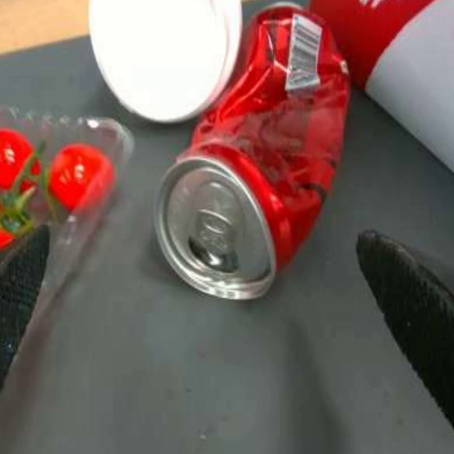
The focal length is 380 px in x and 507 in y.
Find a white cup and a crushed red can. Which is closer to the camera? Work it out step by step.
White cup: pixel (165, 6), depth ≈ 21.0 cm
Crushed red can: pixel (242, 196), depth ≈ 13.5 cm
Compare the depths: 13.5 < 21.0
Answer: crushed red can
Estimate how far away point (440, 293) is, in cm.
8.4
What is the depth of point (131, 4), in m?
0.21
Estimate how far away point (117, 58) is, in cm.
22.7
